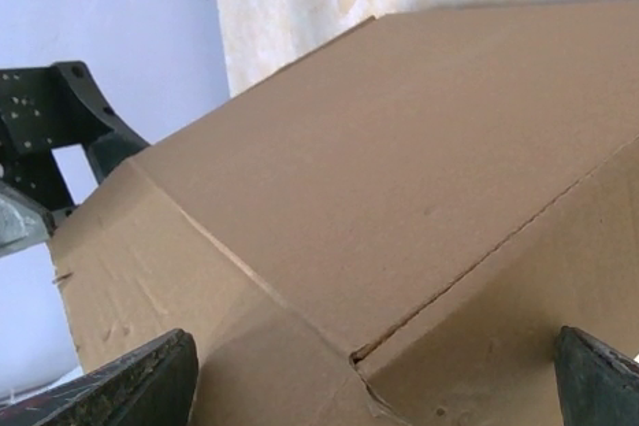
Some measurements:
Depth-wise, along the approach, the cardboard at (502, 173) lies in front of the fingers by 3.1 cm.
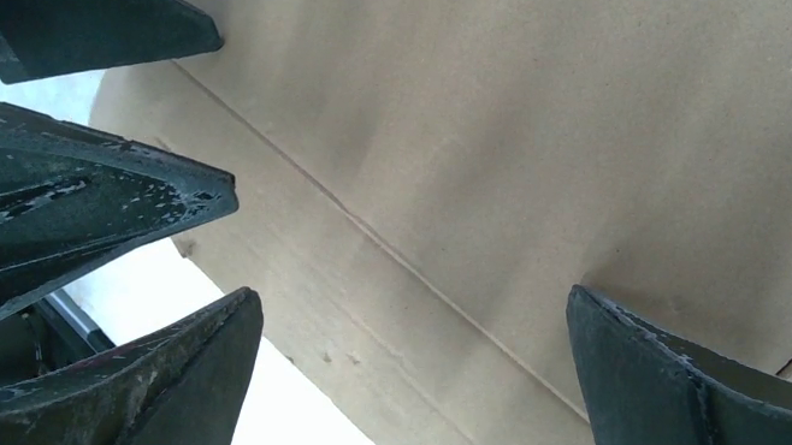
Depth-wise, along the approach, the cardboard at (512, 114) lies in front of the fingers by 4.0 cm.
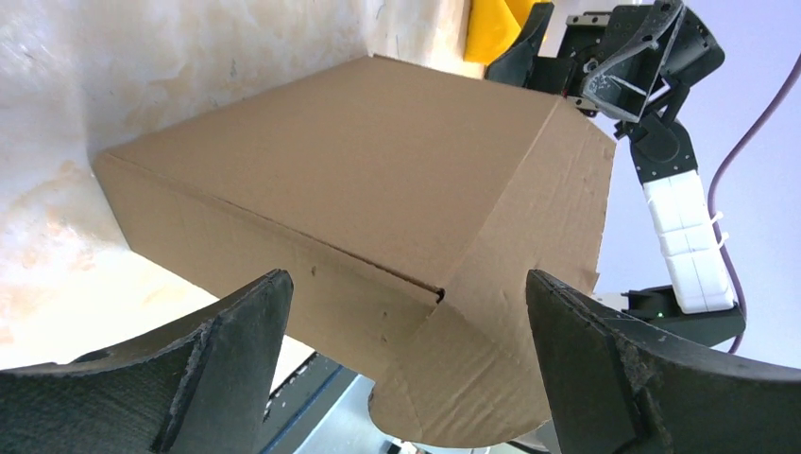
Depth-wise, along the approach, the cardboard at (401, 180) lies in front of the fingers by 5.8 cm.
